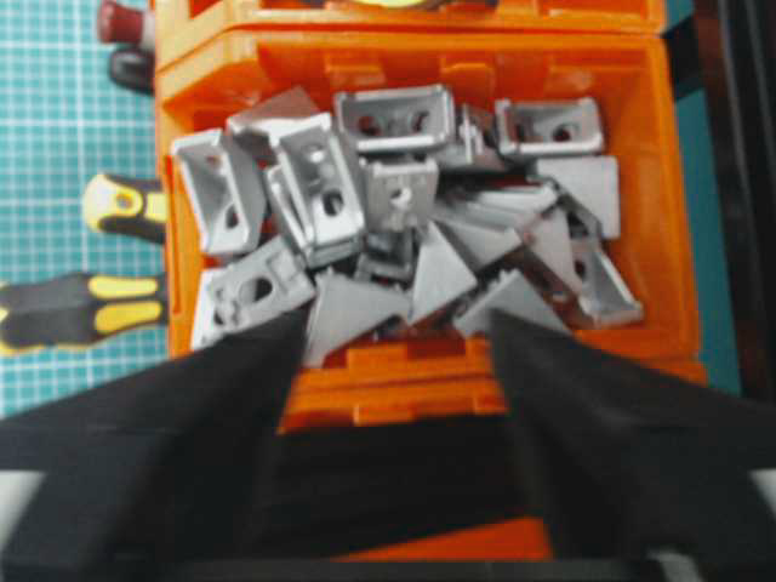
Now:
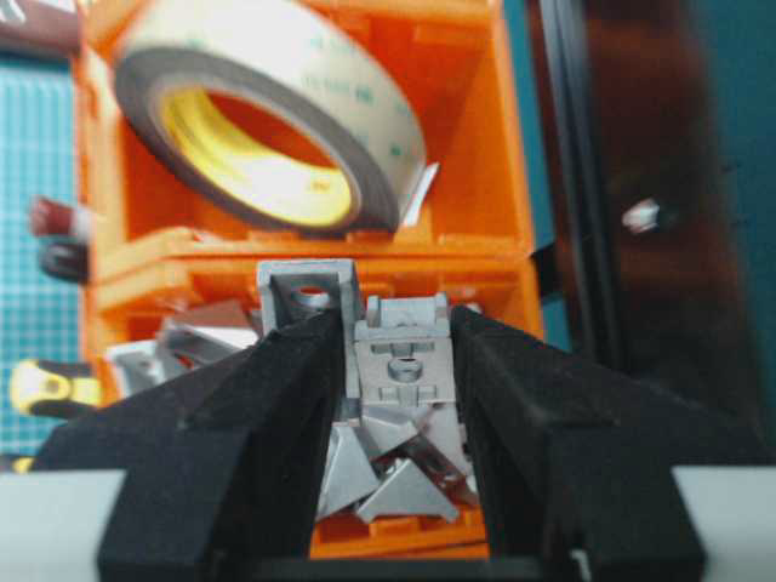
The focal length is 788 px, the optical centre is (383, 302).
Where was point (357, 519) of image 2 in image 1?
[454, 333]
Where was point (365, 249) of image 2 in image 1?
[461, 21]
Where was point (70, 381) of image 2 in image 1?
[142, 196]
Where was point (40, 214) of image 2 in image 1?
[105, 15]
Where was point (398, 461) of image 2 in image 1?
[502, 273]
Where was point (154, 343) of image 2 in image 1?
[219, 131]
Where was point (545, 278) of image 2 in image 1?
[679, 63]
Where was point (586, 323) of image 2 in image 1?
[733, 102]
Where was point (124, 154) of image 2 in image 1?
out of view
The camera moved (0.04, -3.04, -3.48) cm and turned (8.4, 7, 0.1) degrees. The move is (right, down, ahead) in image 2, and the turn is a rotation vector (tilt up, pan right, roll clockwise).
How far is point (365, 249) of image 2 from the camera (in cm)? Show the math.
In image 1: (461, 21)
Lens distortion: small
Without the rotation = (461, 21) rotated by (-8.4, -7, -0.1) degrees = (363, 147)
Parallax in y = 147 - 249 = -102 px
Pixels from centre = 147 - 302 = -155 px
Depth = (focal length × move down - pixels from centre × move ahead) / parallax = (788 × (-3.04) - (-155) × (-3.48)) / (-102) = (-2395.52 - 539.4) / (-102) = -2934.92 / (-102) = 28.8 cm
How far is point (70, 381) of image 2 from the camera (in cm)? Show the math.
In image 1: (142, 196)
Lens distortion: small
Without the rotation = (142, 196) rotated by (-8.4, -7, -0.1) degrees = (35, 311)
Parallax in y = 311 - 381 = -70 px
Pixels from centre = 311 - 302 = 9 px
Depth = (focal length × move down - pixels from centre × move ahead) / parallax = (788 × (-3.04) - 9 × (-3.48)) / (-70) = (-2395.52 - (-31.32)) / (-70) = -2364.2 / (-70) = 33.8 cm
